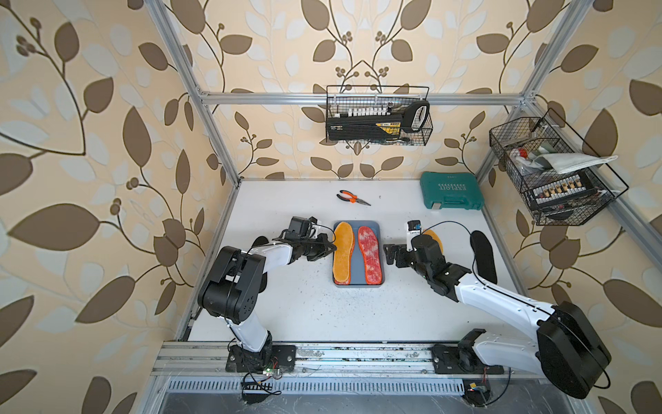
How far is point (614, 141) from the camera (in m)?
0.639
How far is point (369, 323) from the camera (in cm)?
82.3
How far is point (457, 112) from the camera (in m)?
0.985
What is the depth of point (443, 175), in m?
1.181
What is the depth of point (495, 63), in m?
0.853
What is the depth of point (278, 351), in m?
0.762
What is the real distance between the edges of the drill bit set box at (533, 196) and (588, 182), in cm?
11.9
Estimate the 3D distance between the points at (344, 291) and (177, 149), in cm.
74.1
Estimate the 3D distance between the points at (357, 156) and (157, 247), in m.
0.818
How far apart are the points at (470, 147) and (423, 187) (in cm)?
26.4
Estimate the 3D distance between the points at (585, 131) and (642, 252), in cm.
35.1
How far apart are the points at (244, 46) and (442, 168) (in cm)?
94.7
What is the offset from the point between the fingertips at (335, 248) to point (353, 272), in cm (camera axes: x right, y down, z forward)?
6.5, 9.1, 1.0
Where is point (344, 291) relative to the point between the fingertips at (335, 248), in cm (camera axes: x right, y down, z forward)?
3.1, 14.2, -5.2
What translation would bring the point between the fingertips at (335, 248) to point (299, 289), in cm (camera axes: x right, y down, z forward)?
-12.9, 13.8, -4.0
